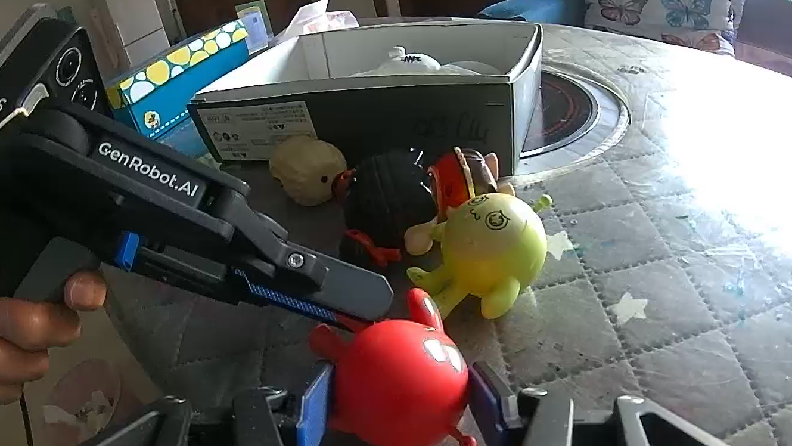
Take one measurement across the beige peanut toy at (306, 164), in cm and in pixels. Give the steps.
True span ≈ 4.4 cm
Edges: (290, 198), (319, 140)
Span in pixels = √((319 − 290)² + (198 − 140)²) = 65 px
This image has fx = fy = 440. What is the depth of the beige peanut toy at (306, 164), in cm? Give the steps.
Distance = focal length × true span ÷ span in pixels = 440 × 4.4 ÷ 65 = 29.8 cm
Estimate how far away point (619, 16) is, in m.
1.303
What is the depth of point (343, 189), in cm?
25.2
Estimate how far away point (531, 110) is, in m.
0.339
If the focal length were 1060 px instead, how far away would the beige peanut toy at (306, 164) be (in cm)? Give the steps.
Distance = focal length × true span ÷ span in pixels = 1060 × 4.4 ÷ 65 = 71.8 cm
